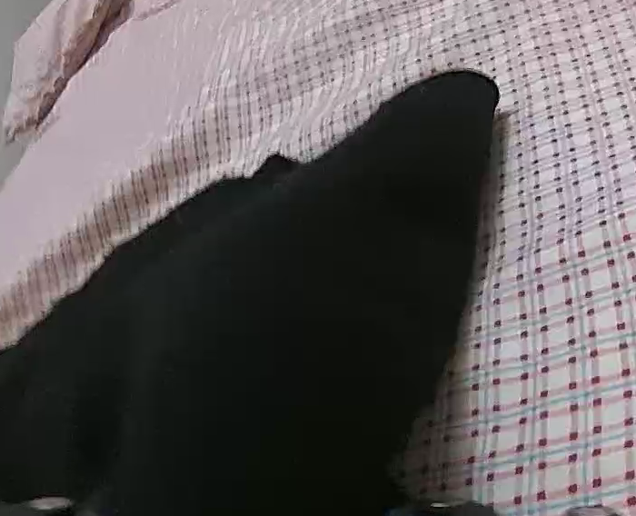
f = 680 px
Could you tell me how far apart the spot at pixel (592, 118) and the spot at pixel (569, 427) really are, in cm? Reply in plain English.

My estimate is 10.2 centimetres.

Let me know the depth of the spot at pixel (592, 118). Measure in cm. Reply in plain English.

It's 19.1 centimetres away.

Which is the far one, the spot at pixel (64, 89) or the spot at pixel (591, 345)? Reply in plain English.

The spot at pixel (64, 89) is deeper.

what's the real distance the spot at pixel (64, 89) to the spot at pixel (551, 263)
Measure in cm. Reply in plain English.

It's about 86.3 centimetres.

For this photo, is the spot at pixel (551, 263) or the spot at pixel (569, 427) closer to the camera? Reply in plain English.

The spot at pixel (569, 427) sits closer.

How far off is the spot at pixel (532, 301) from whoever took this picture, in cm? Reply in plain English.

Its depth is about 16.0 centimetres.

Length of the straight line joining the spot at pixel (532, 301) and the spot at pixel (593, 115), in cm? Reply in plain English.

It comes to 6.9 centimetres.

